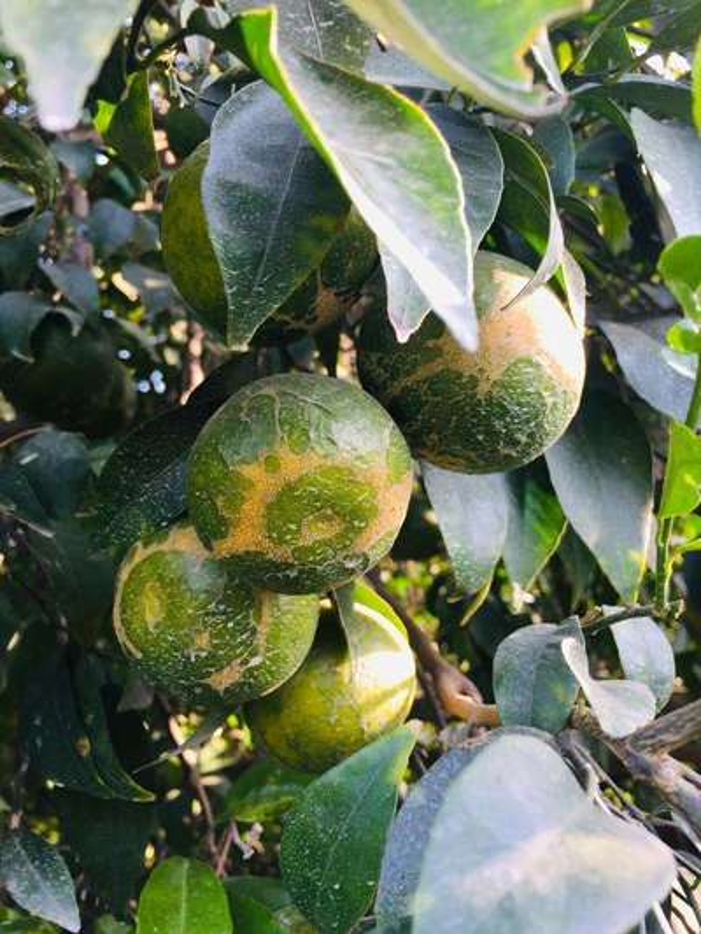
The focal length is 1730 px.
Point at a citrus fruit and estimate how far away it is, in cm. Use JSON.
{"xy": [484, 381], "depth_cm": 57.9}
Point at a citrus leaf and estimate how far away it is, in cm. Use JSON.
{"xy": [375, 160], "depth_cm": 42.9}
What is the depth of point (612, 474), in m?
0.676
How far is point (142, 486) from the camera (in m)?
0.631
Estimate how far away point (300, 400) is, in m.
0.551
